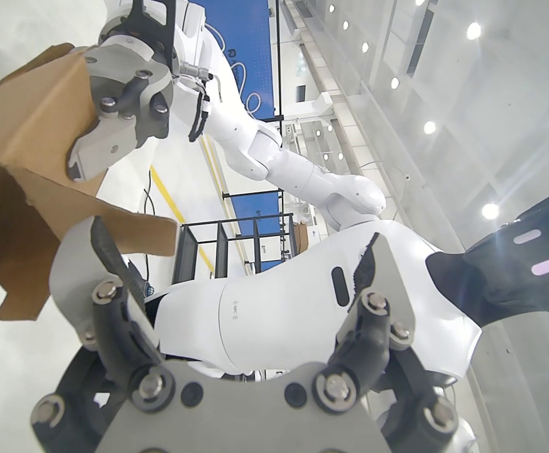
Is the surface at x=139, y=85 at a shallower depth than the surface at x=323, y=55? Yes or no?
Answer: yes
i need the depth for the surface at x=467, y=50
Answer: It's roughly 3.10 meters from the lens.
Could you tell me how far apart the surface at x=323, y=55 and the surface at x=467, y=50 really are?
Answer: It comes to 3.57 meters.
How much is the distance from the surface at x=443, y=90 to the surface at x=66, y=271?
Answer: Roughly 4.71 meters in a straight line.
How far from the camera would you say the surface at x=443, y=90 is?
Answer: I'd estimate 3.56 meters.
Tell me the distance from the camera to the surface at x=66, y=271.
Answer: 0.08 meters from the camera.
